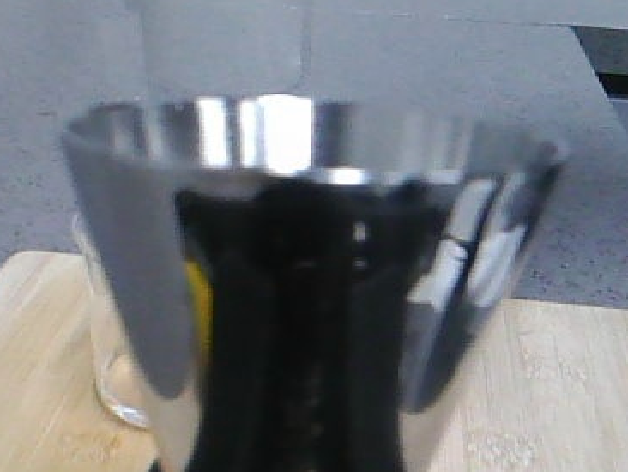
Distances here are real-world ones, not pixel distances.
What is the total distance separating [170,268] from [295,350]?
1.1 cm

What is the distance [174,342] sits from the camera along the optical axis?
68 millimetres

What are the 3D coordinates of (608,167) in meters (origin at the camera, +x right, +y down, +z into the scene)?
(0.166, -0.039, 0.489)

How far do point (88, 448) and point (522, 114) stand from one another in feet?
1.305

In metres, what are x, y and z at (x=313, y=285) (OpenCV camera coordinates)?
(0.000, 0.004, 0.061)

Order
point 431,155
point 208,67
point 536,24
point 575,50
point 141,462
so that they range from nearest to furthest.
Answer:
point 431,155
point 141,462
point 208,67
point 575,50
point 536,24

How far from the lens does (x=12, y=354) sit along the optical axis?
283 mm

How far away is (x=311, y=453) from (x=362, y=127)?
6.8cm

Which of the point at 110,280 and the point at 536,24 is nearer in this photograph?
the point at 110,280

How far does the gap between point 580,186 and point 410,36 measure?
0.909 feet

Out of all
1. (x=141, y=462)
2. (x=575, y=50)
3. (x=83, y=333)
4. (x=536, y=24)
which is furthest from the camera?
(x=536, y=24)

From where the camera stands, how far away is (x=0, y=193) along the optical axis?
42.7 centimetres

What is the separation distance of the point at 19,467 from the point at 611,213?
31.9cm

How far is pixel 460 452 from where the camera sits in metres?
0.254

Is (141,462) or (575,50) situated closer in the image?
(141,462)

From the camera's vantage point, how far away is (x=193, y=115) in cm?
10.0

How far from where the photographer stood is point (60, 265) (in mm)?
334

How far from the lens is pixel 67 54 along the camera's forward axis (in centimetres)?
62.3

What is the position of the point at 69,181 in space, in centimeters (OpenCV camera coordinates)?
(-12.9, -2.9, 44.2)

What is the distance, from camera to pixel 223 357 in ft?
0.215

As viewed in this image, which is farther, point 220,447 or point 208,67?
point 208,67

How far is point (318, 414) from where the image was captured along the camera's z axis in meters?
0.068
